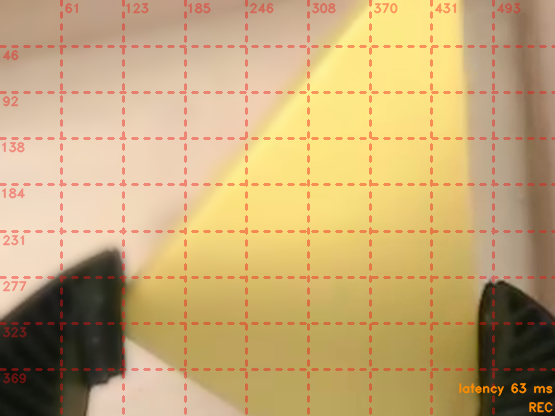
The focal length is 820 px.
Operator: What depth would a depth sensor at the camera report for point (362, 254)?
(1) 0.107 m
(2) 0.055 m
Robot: 1
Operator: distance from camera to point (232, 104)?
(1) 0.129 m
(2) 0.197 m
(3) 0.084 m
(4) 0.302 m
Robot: 1
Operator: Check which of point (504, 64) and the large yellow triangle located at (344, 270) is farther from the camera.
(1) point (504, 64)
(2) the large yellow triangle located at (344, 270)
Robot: 1
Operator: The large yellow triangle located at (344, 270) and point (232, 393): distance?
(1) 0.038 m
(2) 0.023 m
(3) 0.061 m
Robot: 2
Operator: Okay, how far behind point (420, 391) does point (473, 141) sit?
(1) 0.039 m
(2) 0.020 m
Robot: 2
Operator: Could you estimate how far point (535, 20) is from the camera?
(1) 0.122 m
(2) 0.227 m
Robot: 1
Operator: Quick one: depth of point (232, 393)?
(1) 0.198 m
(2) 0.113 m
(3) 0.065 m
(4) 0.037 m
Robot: 2
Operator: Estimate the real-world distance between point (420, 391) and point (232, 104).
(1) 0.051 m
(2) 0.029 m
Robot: 1
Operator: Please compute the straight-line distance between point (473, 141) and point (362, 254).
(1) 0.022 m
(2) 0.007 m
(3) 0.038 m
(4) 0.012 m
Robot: 3
